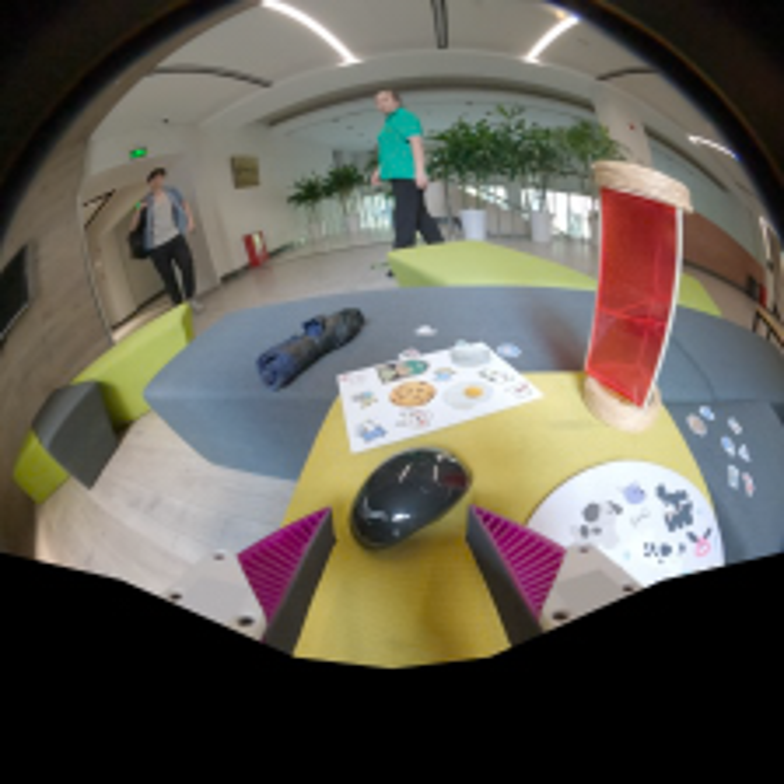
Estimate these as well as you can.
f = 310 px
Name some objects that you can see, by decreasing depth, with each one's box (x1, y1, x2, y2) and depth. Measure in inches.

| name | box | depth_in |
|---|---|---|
| green potted plant | [287, 175, 326, 238] | 199.5 |
| green potted plant | [322, 164, 368, 234] | 194.6 |
| red fire extinguisher box | [245, 231, 270, 266] | 181.1 |
| framed picture | [231, 158, 259, 189] | 154.5 |
| lime green bench | [388, 242, 721, 315] | 37.9 |
| dark blue folded umbrella | [256, 308, 364, 388] | 19.0 |
| white sticker sheet | [336, 343, 542, 452] | 13.4 |
| black computer mouse | [350, 448, 469, 550] | 8.3 |

